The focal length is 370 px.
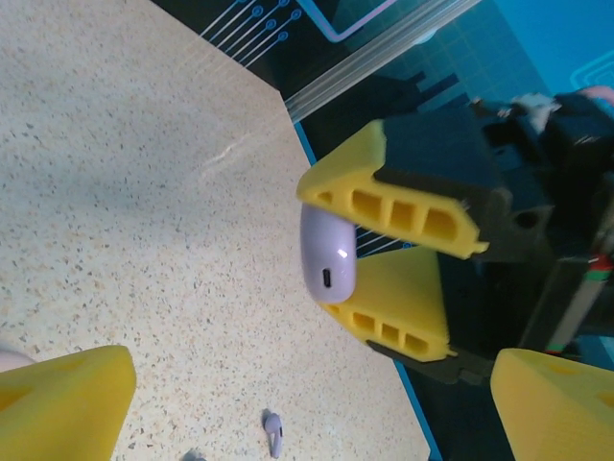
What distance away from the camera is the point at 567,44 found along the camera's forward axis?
0.59 meters

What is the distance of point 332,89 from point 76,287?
2.130ft

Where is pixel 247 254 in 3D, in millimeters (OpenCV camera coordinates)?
(-65, 27, 407)

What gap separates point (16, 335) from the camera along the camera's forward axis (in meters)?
0.19

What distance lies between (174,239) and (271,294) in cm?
13.2

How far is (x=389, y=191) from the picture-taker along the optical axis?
11.3 cm

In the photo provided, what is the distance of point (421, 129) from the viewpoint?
12.4cm

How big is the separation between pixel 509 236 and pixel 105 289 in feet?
0.80

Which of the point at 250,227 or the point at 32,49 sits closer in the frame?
the point at 32,49

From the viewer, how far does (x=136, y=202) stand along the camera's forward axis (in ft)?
1.00

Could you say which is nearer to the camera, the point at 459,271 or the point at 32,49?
the point at 459,271

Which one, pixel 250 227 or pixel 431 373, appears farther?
pixel 250 227

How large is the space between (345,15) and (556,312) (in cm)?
64.8

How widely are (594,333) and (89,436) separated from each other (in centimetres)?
14.8

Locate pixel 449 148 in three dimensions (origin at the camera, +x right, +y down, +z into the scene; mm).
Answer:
(43, -25, 112)

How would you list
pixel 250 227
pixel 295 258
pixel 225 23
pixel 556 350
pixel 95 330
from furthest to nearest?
1. pixel 225 23
2. pixel 295 258
3. pixel 250 227
4. pixel 95 330
5. pixel 556 350

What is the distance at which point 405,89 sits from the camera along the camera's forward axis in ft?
2.33

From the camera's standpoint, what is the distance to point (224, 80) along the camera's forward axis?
21.85 inches

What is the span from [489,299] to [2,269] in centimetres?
24.8

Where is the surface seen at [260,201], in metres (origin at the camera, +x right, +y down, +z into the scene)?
(-0.060, -0.037, 0.486)

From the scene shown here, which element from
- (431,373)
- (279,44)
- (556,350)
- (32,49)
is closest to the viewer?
(556,350)

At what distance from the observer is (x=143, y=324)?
26.1 centimetres

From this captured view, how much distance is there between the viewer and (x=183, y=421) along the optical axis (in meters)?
0.25
